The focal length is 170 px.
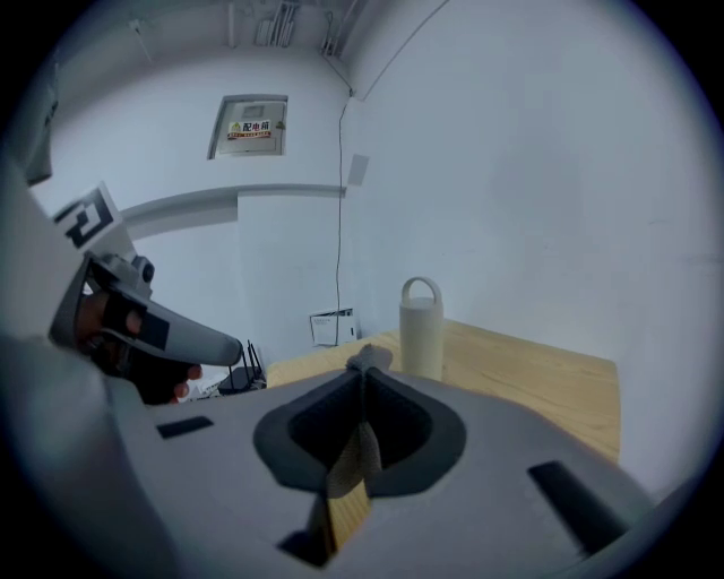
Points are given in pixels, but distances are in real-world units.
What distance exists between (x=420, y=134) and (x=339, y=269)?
2.777ft

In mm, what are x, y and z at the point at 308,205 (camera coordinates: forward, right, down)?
(961, -340, -493)

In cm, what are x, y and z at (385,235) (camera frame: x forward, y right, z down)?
(88.9, 11.4, -26.8)

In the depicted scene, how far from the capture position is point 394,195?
0.768 m

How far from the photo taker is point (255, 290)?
0.881 meters

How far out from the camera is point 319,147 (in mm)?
895

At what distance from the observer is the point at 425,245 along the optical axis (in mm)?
655

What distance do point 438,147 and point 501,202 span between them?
325mm

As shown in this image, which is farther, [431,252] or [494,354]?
[431,252]

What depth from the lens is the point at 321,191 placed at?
38.80 inches

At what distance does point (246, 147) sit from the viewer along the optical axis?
750 mm

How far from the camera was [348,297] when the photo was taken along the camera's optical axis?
1138 millimetres

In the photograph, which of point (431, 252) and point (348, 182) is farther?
point (348, 182)

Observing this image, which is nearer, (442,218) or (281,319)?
(442,218)

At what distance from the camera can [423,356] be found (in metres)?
0.208

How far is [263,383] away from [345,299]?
0.720 meters

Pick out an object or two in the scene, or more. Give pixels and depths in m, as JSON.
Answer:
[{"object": "cloth", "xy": [368, 359], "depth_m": 0.111}, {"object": "container", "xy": [421, 330], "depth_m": 0.203}]

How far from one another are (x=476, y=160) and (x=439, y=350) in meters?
0.558
